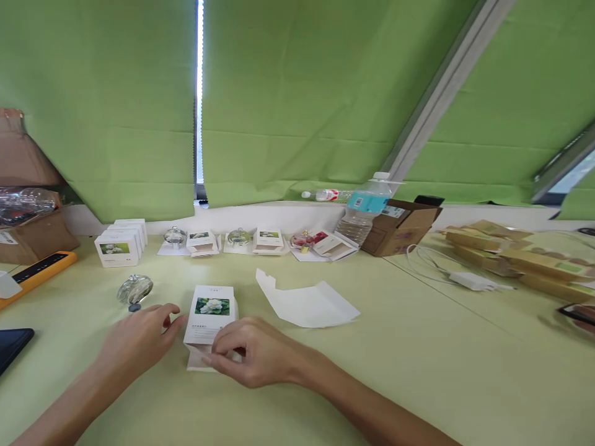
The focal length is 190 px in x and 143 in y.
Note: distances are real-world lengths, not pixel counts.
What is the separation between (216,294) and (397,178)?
829 mm

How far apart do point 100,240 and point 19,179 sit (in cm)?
29.3

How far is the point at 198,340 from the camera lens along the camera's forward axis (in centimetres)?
26.4

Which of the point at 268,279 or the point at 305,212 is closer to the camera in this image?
the point at 268,279

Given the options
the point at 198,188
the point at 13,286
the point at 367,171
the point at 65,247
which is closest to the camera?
the point at 13,286

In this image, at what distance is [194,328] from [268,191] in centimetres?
56.0

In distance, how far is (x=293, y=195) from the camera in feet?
2.568

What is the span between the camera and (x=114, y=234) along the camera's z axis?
1.112ft

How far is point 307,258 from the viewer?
626 mm

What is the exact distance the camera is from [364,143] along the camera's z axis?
2.553ft

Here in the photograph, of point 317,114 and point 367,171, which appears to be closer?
point 317,114

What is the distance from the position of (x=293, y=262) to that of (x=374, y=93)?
0.692m

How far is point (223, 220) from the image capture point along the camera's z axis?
60.5 cm

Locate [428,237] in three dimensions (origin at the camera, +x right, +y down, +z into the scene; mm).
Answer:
(472, 73, 1033)

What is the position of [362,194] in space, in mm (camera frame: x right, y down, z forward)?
(162, -105, 647)

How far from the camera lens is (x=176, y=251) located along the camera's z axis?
476 millimetres

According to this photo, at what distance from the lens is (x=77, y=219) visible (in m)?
0.391

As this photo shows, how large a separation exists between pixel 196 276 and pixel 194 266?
1.74 inches

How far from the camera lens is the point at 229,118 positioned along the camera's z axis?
18.62 inches

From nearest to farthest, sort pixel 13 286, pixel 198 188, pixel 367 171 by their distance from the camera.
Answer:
pixel 13 286
pixel 198 188
pixel 367 171

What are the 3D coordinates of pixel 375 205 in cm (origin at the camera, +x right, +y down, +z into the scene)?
(18.7, -6.2, 64.0)

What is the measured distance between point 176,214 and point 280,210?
0.343m

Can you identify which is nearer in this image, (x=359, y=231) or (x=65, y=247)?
(x=65, y=247)
